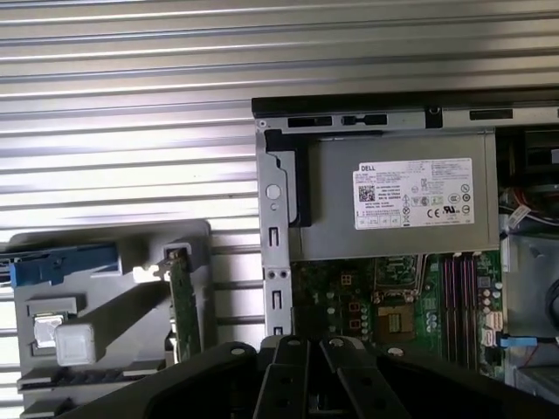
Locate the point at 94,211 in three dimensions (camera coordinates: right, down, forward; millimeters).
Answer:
(-204, -2, 378)

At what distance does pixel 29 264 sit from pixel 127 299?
0.104m

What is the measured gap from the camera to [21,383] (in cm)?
35.0

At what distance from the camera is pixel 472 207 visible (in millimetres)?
221

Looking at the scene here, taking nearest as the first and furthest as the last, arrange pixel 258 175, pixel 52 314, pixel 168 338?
pixel 258 175, pixel 168 338, pixel 52 314

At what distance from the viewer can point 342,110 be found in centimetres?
20.9

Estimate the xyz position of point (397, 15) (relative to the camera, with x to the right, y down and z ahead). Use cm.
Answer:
(12.6, -21.2, 36.6)

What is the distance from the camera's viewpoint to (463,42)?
0.365 m

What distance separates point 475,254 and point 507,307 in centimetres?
8.8

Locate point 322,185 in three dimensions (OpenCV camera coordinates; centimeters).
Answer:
(2.7, -1.8, 22.1)

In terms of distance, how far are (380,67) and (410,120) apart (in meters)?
0.190

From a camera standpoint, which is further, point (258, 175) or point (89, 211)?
point (89, 211)

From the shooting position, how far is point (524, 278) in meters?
0.378

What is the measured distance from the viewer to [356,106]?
0.685 ft

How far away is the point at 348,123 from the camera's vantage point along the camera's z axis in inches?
8.24

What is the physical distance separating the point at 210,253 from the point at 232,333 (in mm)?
91

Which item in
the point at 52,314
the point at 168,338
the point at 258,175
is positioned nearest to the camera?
the point at 258,175

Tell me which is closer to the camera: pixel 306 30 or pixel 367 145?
pixel 367 145

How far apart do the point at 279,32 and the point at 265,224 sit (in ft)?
0.851

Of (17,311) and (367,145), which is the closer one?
(367,145)

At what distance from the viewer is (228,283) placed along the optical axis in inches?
14.94

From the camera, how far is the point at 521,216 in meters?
0.339

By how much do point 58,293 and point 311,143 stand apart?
330 mm
